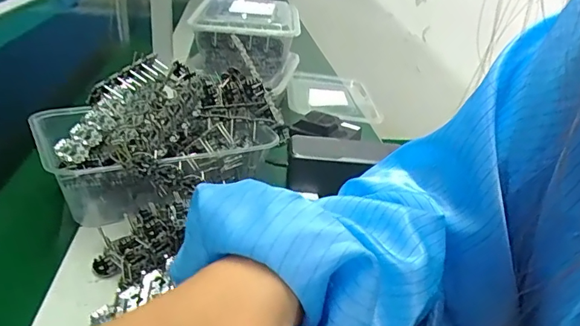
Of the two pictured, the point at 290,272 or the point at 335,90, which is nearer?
the point at 290,272

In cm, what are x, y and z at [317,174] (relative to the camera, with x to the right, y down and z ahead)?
(2.9, 1.2, 48.7)

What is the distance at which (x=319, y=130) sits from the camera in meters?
0.576

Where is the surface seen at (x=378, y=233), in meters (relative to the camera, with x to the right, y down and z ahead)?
(0.048, 0.038, 0.251)

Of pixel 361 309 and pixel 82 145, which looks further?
pixel 82 145

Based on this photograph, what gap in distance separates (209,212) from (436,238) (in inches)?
5.37

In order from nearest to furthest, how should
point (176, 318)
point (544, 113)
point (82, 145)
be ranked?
point (176, 318) → point (544, 113) → point (82, 145)

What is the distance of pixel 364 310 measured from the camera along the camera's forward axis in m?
0.163

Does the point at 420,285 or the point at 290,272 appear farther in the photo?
the point at 420,285

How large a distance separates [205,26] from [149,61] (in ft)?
0.428

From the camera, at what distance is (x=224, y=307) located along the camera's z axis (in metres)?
0.140

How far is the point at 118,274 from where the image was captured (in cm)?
36.8

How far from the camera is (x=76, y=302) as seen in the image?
0.345 metres

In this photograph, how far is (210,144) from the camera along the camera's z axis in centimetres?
47.0

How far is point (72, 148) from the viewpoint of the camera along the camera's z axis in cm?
38.4

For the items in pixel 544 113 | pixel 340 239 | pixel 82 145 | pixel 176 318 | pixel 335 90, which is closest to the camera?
pixel 176 318

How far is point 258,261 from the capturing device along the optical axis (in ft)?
0.513

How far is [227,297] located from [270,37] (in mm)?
515

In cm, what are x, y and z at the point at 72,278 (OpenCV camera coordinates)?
(-16.5, 8.8, 36.2)

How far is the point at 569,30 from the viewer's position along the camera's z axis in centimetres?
21.3

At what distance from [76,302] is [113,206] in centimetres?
10.2

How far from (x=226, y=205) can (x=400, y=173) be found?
18.8 centimetres

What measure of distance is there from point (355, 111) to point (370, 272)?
598 millimetres
